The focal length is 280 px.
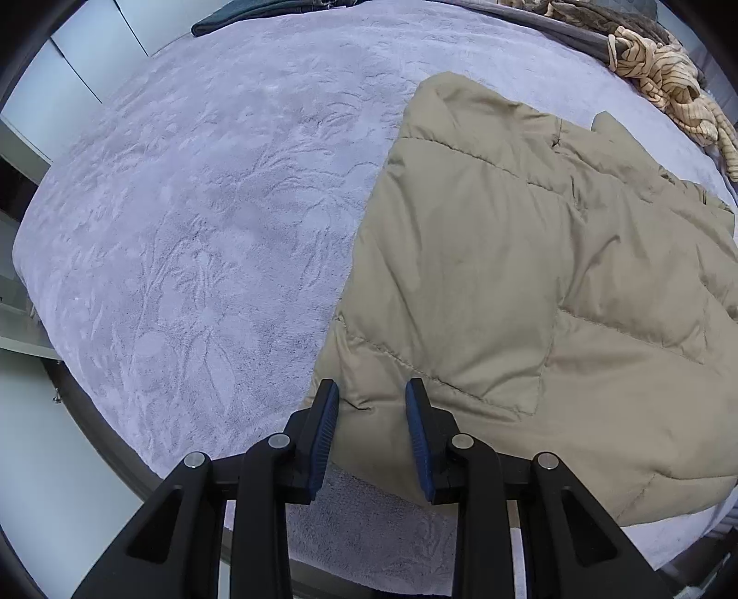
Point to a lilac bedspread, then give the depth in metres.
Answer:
(193,221), 0.178 metres

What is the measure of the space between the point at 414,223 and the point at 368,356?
0.206ft

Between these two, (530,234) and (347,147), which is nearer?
(530,234)

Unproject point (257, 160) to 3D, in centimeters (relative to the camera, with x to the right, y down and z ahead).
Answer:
(-9.3, -12.6, 19.5)

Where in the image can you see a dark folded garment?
(258, 14)

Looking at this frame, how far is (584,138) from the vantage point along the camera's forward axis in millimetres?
133

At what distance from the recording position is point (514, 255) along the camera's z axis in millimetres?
117

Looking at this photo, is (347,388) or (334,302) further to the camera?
(334,302)

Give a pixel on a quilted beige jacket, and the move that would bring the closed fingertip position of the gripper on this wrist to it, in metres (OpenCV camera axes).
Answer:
[530, 286], offset (0.072, -0.047, -0.016)

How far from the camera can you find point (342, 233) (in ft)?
0.574

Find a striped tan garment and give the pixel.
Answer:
[668,87]

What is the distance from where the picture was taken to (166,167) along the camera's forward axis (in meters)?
0.203

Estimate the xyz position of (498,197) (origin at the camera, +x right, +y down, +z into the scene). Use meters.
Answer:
(0.064, -0.058, 0.124)

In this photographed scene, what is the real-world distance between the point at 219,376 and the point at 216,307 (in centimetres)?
4.3

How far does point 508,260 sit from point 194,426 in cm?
18.8

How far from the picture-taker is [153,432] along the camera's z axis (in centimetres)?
13.1

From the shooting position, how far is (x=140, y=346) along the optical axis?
0.148 m

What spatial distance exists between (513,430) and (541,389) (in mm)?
24

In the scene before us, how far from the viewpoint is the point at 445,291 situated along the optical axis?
11.7 cm

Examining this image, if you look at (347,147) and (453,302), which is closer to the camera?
(453,302)

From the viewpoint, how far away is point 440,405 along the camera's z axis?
113 millimetres
